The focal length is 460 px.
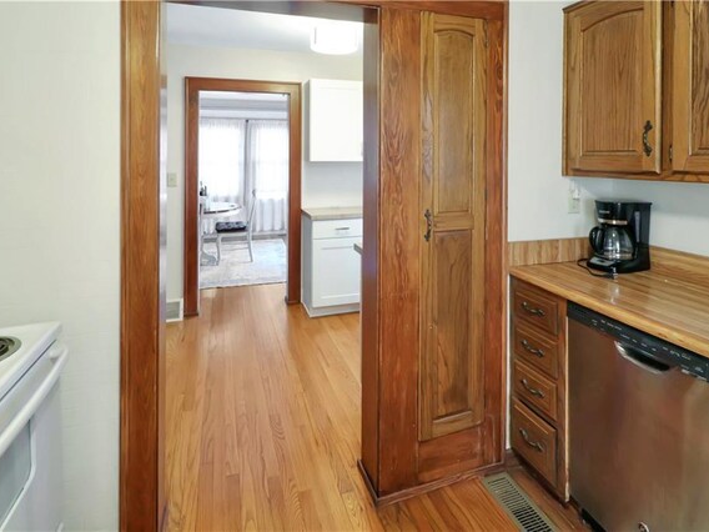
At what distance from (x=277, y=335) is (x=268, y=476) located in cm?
185

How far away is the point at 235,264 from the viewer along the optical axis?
6.49m

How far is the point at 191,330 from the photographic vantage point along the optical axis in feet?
12.8

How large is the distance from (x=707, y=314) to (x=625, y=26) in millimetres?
1095

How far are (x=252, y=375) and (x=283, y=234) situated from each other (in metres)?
5.99

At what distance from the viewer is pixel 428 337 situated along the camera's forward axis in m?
1.89

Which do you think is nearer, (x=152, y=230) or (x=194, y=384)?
(x=152, y=230)

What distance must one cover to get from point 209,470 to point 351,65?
3819 millimetres

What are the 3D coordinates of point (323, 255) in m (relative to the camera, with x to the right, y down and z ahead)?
(-0.29, -0.10, 4.23)

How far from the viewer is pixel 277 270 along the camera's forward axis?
6181 millimetres

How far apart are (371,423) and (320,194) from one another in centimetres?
309

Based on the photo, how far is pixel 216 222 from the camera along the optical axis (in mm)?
6835

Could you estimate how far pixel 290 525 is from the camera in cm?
174

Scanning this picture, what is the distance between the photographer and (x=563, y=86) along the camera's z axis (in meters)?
2.07

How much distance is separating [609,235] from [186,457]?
2157 mm

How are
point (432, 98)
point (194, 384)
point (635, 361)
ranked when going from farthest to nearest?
point (194, 384)
point (432, 98)
point (635, 361)

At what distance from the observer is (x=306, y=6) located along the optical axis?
64.5 inches

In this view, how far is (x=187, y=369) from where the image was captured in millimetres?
3115

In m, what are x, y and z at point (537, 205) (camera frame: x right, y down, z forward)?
(0.83, -0.28, 2.10)

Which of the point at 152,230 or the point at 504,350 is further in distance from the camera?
the point at 504,350

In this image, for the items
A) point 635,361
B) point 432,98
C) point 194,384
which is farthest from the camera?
point 194,384

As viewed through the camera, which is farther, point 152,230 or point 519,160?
point 519,160

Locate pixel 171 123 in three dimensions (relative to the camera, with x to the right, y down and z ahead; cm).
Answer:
(-164, -128, 407)
